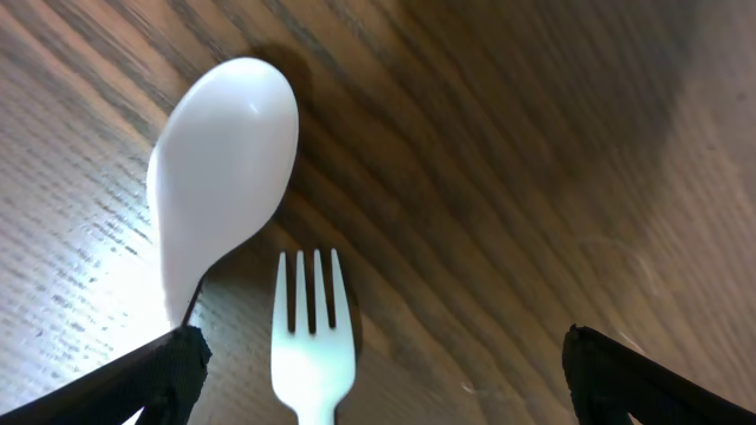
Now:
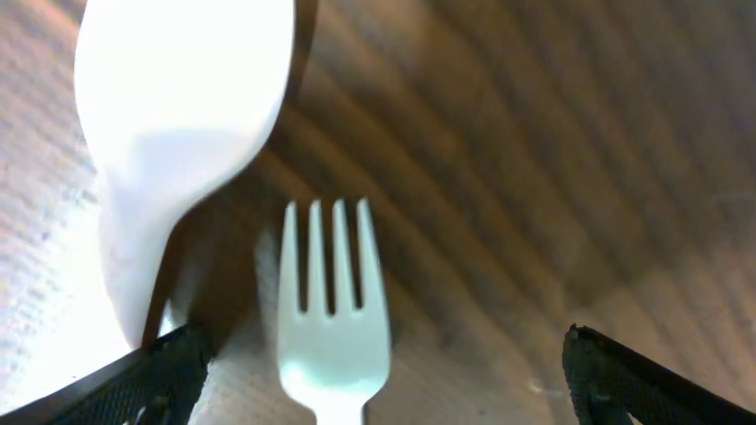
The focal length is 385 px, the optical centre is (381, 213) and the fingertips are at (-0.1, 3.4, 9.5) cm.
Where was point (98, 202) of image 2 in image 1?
[139, 253]
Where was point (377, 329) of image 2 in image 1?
[345, 344]
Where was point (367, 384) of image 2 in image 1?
[338, 388]
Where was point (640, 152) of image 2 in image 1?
[525, 213]
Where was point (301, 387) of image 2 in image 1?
[288, 392]
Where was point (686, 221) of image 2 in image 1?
[560, 256]
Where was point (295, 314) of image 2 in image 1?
[286, 334]
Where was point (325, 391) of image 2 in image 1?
[306, 394]
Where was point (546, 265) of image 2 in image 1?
[466, 290]
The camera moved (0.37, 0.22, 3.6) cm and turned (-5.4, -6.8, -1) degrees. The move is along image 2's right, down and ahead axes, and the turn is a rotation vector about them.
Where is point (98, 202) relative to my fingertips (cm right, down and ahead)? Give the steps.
In image 1: (139, 253)
Lens distortion: small
Without the rotation = (139, 253) rotated by (5.4, 6.8, 1) degrees = (199, 212)
Disparity in x = 199 - 98 = 101 px
Pixels from centre = 199 - 381 = -182 px
Depth = (focal length * move right - pixels from centre * move ahead) / disparity = (385 * 0.37 - (-182) * 3.6) / 101 = (142.45 - (-655.2)) / 101 = 797.65 / 101 = 7.9 cm
Right of the camera = (x - centre x) * depth / focal length = (98 - 381) * 7.9 / 385 = -5.8 cm
Down from the camera = (y - centre y) * depth / focal length = (202 - 213) * 7.9 / 385 = -0.2 cm
Offset = (right, down, depth) - fingertips = (-5.8, -0.2, 7.9) - (-0.1, 3.4, 9.5) = (-5.7, -3.6, -1.6) cm
Would closing now pinch that exact spot? no
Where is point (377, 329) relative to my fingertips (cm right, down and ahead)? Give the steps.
In image 1: (345, 344)
Lens distortion: small
Without the rotation = (345, 344) rotated by (5.4, 6.8, 1) degrees = (389, 304)
Disparity in y = 304 - 329 = -25 px
Pixels from centre = 304 - 213 = 91 px
Depth = (focal length * move down - pixels from centre * move ahead) / disparity = (385 * 0.22 - 91 * 3.6) / (-25) = (84.7 - 327.6) / (-25) = -242.9 / (-25) = 9.7 cm
Right of the camera = (x - centre x) * depth / focal length = (377 - 381) * 9.7 / 385 = -0.1 cm
Down from the camera = (y - centre y) * depth / focal length = (329 - 213) * 9.7 / 385 = 2.9 cm
Offset = (right, down, depth) - fingertips = (-0.1, 2.9, 9.7) - (-0.1, 3.4, 9.5) = (0.0, -0.5, 0.2) cm
Would closing now pinch that exact spot? yes
